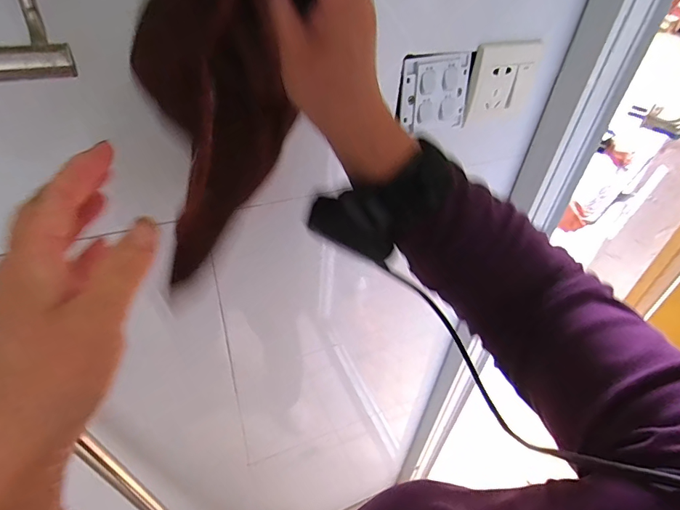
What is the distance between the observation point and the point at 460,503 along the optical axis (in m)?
0.292

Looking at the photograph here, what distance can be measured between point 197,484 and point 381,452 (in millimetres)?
777

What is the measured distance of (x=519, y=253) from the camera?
0.306 m

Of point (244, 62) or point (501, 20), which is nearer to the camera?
point (244, 62)

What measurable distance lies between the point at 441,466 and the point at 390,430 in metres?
0.395

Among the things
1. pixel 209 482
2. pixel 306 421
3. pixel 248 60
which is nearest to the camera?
pixel 248 60

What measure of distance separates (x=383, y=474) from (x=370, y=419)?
20.6cm

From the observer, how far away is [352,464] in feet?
4.523

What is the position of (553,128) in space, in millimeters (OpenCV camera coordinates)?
(274, -163, 548)

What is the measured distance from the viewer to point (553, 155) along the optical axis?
22.55 inches

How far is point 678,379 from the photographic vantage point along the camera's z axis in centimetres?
22.1

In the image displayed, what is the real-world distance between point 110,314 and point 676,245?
1.585 meters

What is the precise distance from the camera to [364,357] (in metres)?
1.764

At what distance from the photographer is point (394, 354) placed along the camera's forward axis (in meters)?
1.799

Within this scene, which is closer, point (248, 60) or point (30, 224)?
point (30, 224)

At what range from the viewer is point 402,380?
5.674ft

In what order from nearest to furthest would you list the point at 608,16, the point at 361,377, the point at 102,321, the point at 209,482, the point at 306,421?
the point at 102,321
the point at 608,16
the point at 209,482
the point at 306,421
the point at 361,377

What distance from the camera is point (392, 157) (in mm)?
259

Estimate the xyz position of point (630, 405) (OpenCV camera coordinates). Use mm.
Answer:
(152, 79, 224)

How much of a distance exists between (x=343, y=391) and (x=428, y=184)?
1438mm

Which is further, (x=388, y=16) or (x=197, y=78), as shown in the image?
(x=388, y=16)

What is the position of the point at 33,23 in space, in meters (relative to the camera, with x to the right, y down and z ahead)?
(-0.165, -0.125, 0.229)

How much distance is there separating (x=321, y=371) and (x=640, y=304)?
1175 mm
